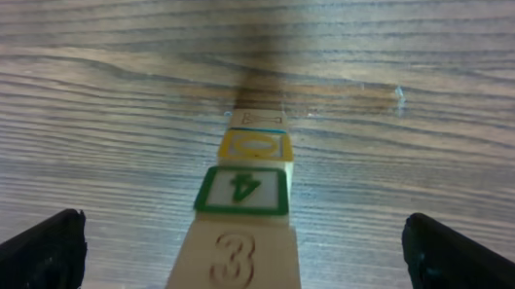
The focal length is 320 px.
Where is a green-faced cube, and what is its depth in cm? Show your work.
Position in the image: (242, 191)
Edges: (200, 189), (287, 192)
Span in pixels = sqrt((287 - 200)^2 + (192 - 189)^2) = 87 px
True span: about 2.8 cm
Depth = focal length * true span / span in pixels = 320 * 2.8 / 87 = 10.3 cm
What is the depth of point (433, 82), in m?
0.17
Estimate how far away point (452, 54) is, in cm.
16.3
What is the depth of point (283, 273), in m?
0.07
